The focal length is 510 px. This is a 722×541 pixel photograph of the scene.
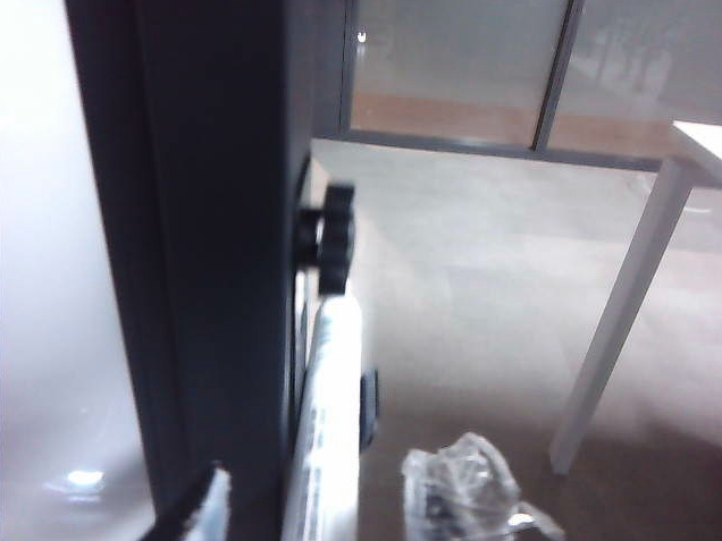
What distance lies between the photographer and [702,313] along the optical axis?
1.602 meters

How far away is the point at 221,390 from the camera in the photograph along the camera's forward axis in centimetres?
10.8

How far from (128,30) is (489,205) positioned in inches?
83.26

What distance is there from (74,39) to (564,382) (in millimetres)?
1362

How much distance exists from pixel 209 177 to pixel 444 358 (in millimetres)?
1278

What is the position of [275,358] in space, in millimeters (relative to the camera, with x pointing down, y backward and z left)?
(18, -104, 17)

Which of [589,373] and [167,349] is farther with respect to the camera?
[589,373]

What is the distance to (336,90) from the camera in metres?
2.351

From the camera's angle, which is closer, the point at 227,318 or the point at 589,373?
the point at 227,318

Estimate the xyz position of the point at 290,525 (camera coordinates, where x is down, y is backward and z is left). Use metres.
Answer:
(0.052, -0.106, 0.014)

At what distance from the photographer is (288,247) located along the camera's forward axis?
0.092 metres

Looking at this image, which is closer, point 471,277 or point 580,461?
point 580,461

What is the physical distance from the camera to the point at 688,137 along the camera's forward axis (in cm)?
70.2

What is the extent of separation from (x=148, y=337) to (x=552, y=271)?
1750mm

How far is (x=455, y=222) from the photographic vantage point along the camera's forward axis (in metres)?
1.947

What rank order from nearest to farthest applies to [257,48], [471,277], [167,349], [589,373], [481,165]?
[257,48] → [167,349] → [589,373] → [471,277] → [481,165]

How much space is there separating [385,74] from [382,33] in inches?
6.66

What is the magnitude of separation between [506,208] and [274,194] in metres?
2.115

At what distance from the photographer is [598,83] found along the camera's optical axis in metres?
2.338

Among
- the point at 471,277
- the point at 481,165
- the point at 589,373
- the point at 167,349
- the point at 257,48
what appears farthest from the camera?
the point at 481,165

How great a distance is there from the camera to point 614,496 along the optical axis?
1037 mm

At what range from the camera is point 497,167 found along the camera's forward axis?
2464mm

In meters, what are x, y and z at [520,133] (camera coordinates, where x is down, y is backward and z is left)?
(-0.658, -2.467, -0.763)
